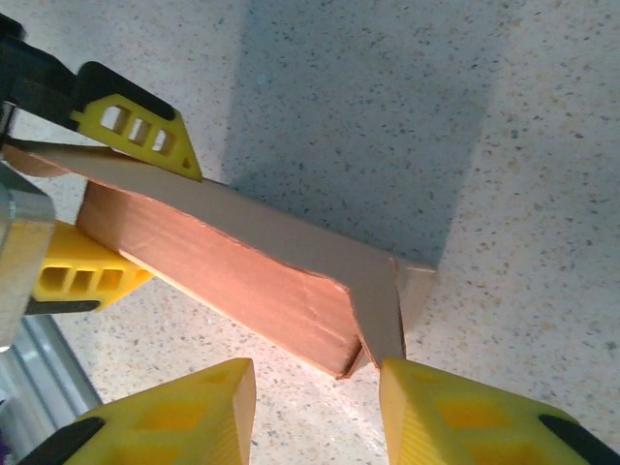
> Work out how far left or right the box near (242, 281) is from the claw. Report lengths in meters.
left 0.027
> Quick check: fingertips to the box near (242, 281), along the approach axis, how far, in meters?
0.050
